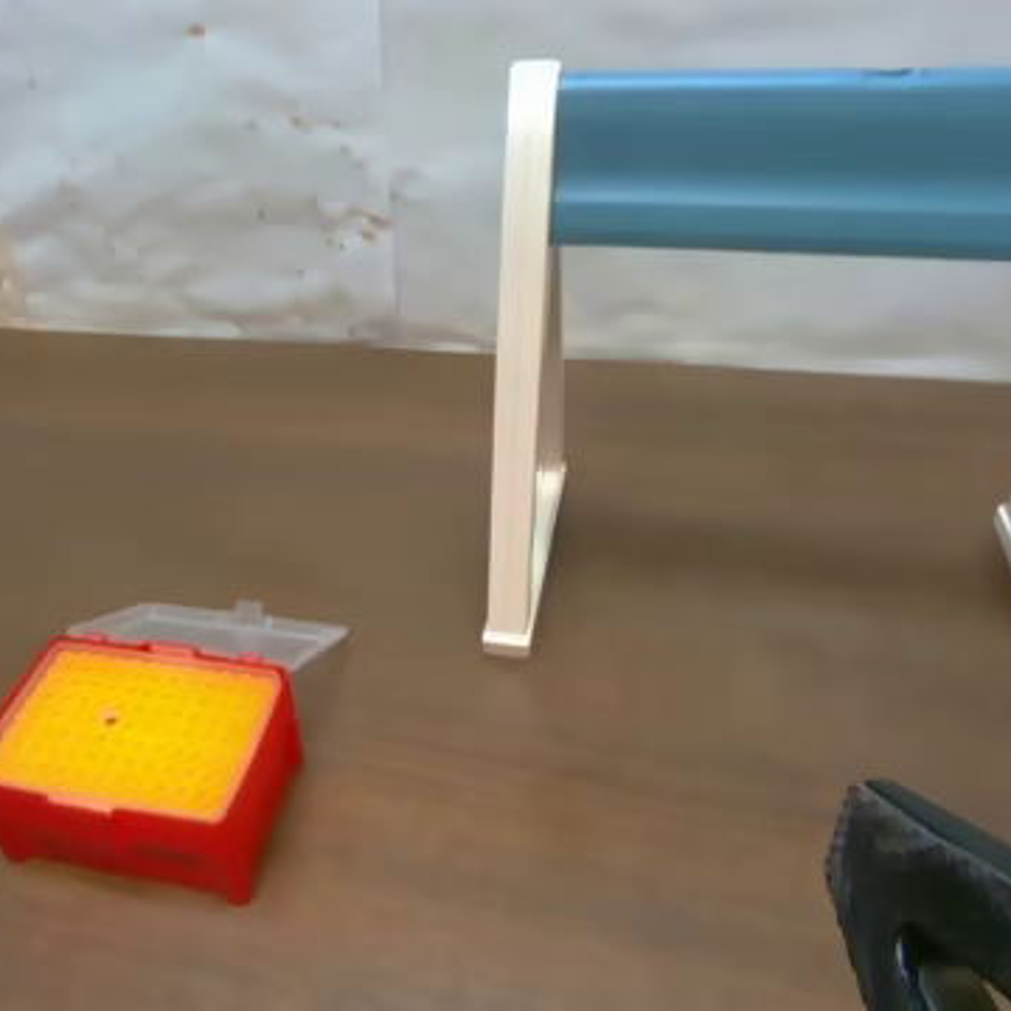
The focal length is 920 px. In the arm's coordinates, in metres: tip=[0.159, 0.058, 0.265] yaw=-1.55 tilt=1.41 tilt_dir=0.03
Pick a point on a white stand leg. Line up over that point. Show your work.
White stand leg: at (529, 338)
Going straight down, the gripper lands: below the image
Error right in the image ≈ 0.047 m
Error up in the image ≈ 0.323 m
Image right, in the arm's axes = (cos(yaw), sin(yaw)) = (cos(-1.55), sin(-1.55)) = (0.021, -1.000)
Image up, in the arm's axes = (-sin(yaw), cos(yaw)) = (1.000, 0.021)
Move = error right × image right + error up × image up = 0.047 × (0.021, -1.000) + 0.323 × (1.000, 0.021) = (0.324, -0.040) m
Goal = tip + move = (0.159, 0.058) + (0.324, -0.040) = (0.483, 0.018) m
Distance to move = √(0.324² + (-0.040)²) = 0.326 m
Lined up before moving (within 0.02 m)? 0.326 ≥ 0.02, so no
